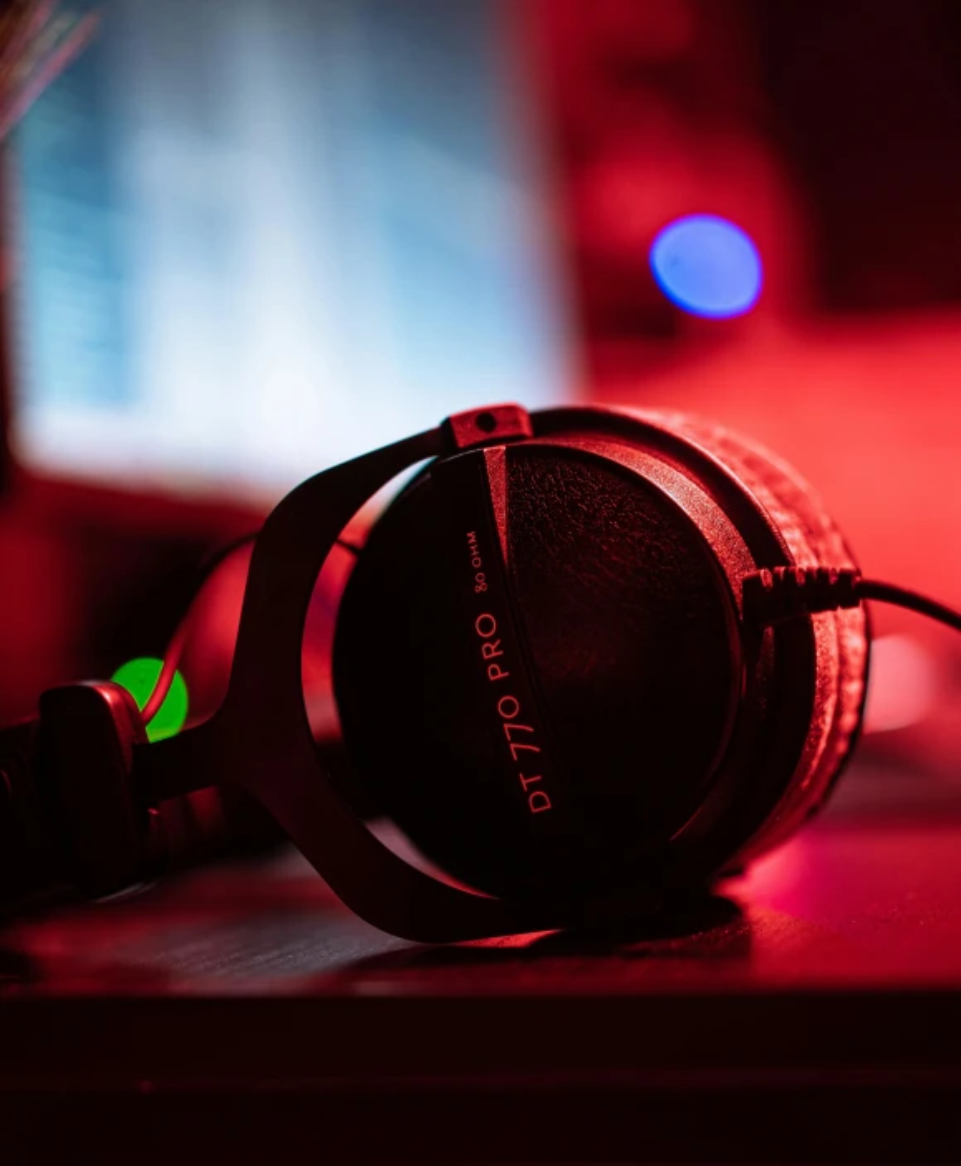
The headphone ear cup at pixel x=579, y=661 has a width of 3.3 in.
